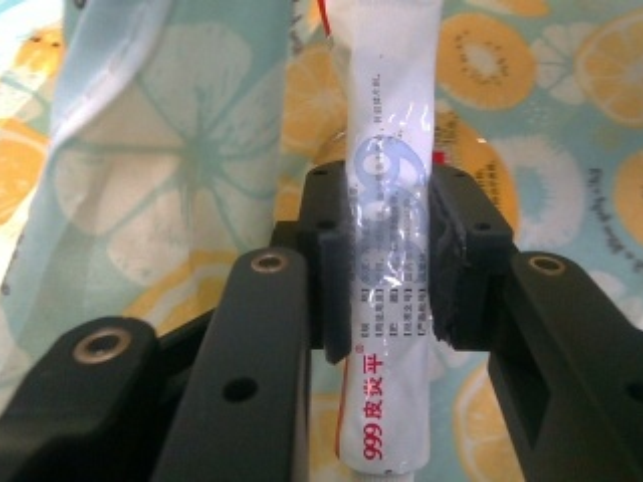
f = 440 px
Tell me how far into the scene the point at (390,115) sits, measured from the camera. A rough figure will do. about 3 inches
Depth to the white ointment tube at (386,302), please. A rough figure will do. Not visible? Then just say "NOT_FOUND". about 3 inches
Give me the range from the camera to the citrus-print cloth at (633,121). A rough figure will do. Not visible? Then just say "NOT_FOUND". about 7 inches
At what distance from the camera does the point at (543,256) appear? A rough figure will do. about 3 inches
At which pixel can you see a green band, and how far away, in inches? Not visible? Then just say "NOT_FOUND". NOT_FOUND
